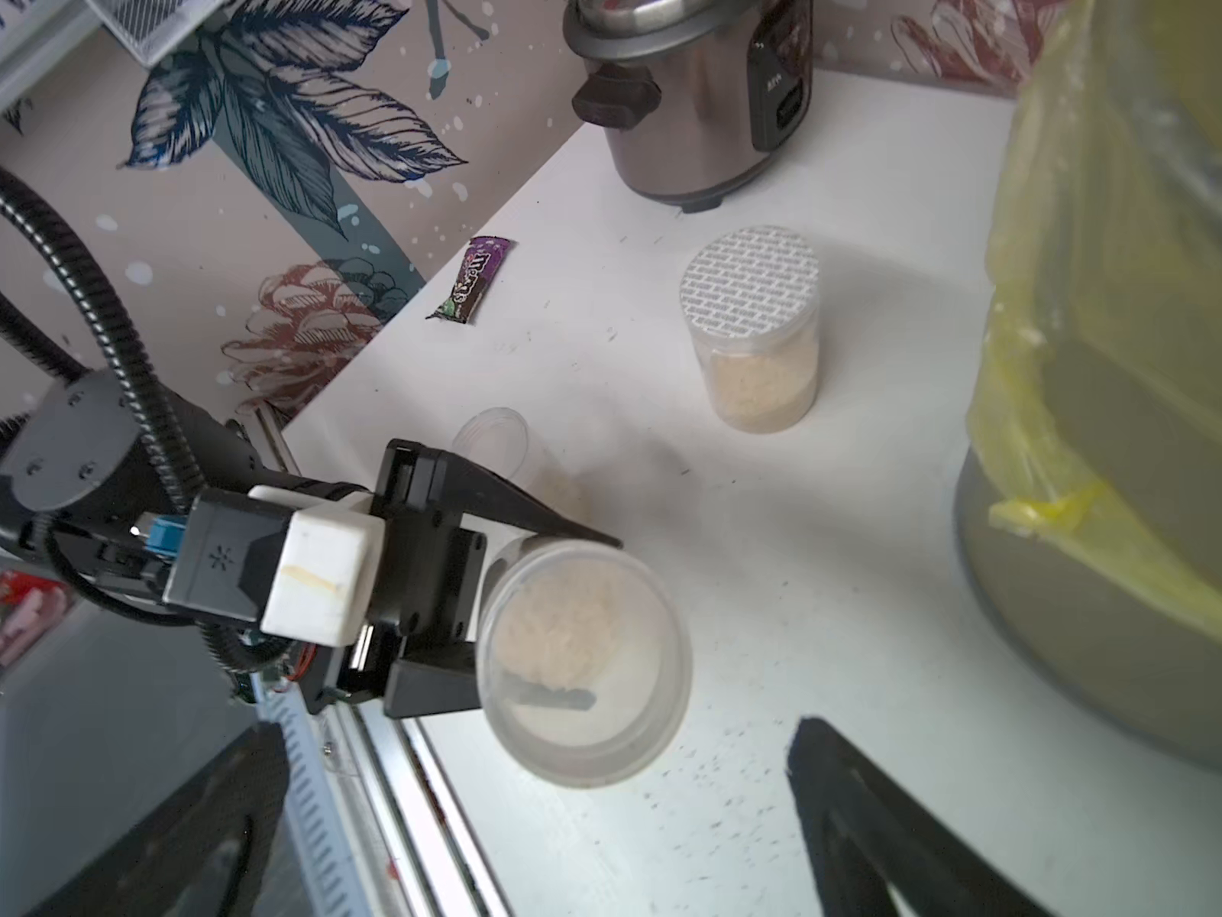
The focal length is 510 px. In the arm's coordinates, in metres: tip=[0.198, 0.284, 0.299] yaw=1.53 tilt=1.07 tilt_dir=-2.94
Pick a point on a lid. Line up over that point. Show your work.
Lid: at (584, 659)
Spot straight below the gripper: (605, 758)
Offset right in the image ≈ -0.002 m
Offset up in the image ≈ 0.020 m
Image right, in the arm's axes = (cos(yaw), sin(yaw)) = (cos(1.53), sin(1.53)) = (0.041, 0.999)
Image up, in the arm's axes = (-sin(yaw), cos(yaw)) = (-0.999, 0.041)
Move = offset right × image right + offset up × image up = -0.002 × (0.041, 0.999) + 0.020 × (-0.999, 0.041) = (-0.020, -0.001) m
Goal = tip + move = (0.198, 0.284) + (-0.020, -0.001) = (0.178, 0.283) m
Distance to move = √((-0.020)² + (-0.001)²) = 0.02002 m
Lined up to begin with (within 0.02 m)? 0.02002 ≥ 0.02, so no
